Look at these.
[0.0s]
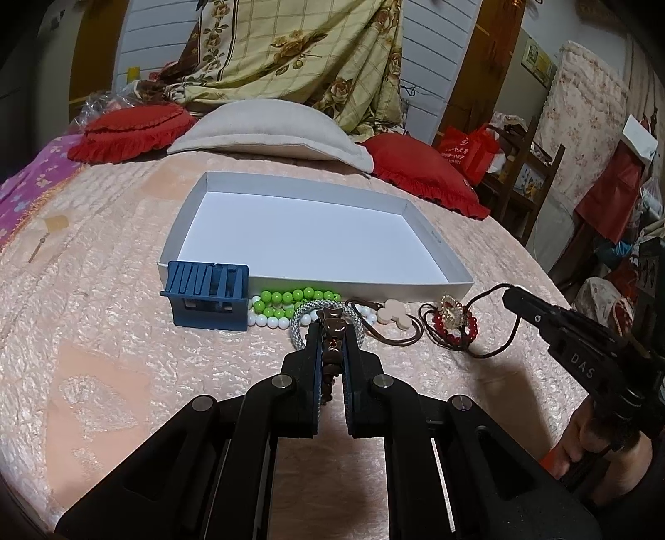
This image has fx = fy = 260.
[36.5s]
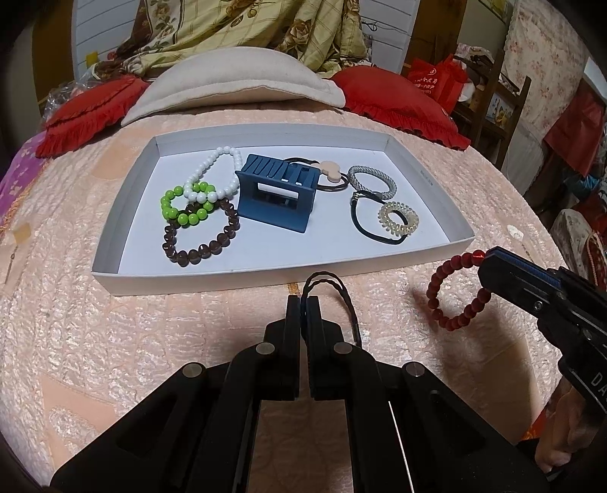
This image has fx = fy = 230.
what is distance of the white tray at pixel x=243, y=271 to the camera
roughly 5.6 inches

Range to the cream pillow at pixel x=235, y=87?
roughly 12.9 inches

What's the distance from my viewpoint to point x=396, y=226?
roughly 8.4 inches

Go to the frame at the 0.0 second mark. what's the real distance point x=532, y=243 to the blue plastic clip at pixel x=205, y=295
roughly 66.1 inches

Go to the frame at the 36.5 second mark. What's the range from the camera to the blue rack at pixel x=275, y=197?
roughly 7.7 inches

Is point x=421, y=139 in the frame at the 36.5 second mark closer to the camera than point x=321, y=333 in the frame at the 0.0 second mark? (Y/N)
N

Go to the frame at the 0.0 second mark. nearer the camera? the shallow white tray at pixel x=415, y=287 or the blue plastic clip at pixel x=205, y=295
the blue plastic clip

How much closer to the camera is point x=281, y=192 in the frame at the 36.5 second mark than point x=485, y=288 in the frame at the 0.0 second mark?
4.1 inches

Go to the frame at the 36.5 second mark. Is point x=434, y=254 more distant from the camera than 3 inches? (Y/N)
Y

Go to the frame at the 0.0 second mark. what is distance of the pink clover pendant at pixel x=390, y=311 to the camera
roughly 9.5 inches

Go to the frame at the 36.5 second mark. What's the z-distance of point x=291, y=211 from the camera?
roughly 7.6 inches

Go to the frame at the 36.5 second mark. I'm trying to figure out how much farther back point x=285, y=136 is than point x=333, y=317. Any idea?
roughly 4.9 inches

